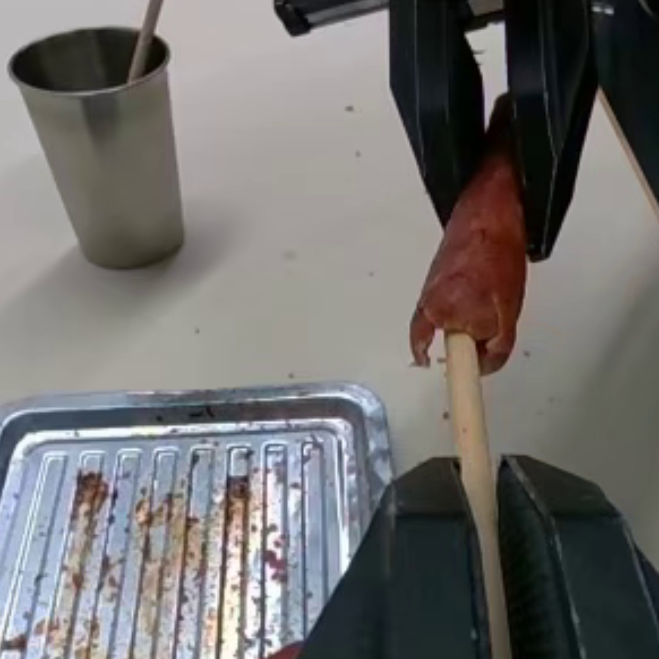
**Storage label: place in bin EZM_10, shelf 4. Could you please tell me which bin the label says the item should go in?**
Bin EZM_10

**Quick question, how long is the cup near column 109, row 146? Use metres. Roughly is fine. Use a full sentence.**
The longest visible dimension of the cup near column 109, row 146 is 0.10 m.

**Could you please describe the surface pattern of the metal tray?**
The tray has a row of parallel raised ridges and is spotted with reddish-brown food residue.

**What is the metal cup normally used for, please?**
Holding drinks

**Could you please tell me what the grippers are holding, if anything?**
The black grippers are holding a wooden stick with a reddish-brown, sausage-like piece of food on it.

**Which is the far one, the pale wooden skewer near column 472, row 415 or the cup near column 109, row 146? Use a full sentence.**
When the pale wooden skewer near column 472, row 415 and the cup near column 109, row 146 are compared by camera distance, the farther is the cup.

